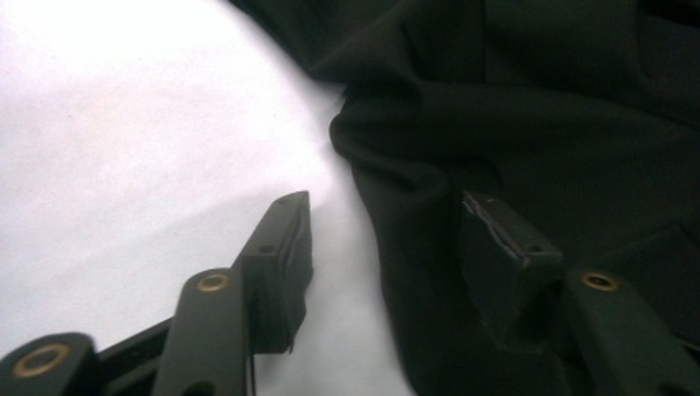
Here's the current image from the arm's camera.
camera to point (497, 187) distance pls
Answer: Approx. 12.7 cm.
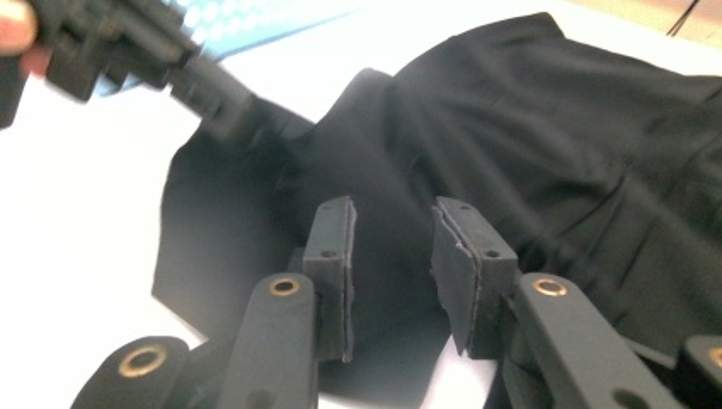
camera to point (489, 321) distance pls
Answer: Approx. 7.0 cm.
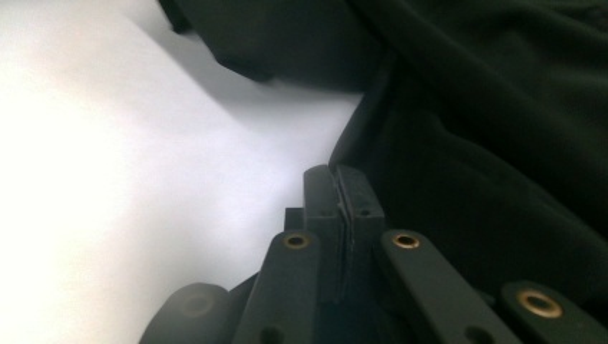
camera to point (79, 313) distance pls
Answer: Approx. 10.1 cm.
